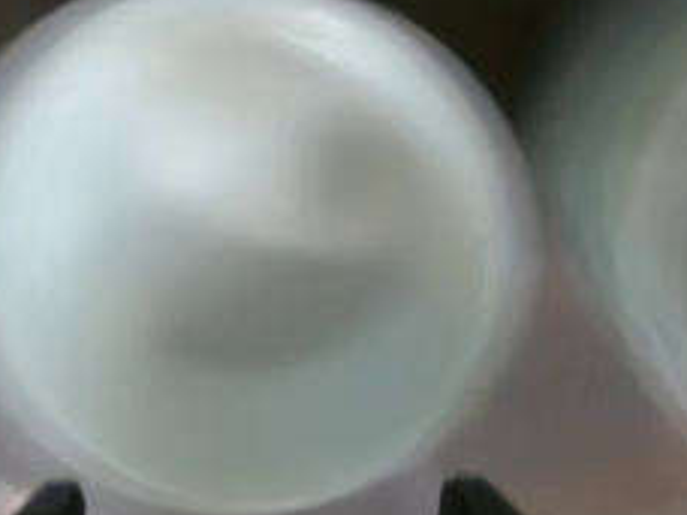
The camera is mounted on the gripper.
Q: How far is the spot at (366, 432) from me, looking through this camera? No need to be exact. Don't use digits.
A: twenty-four centimetres
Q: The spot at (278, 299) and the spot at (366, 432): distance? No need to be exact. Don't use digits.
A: four centimetres
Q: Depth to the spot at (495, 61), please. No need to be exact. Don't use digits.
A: twenty-six centimetres
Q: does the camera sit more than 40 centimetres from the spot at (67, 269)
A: no
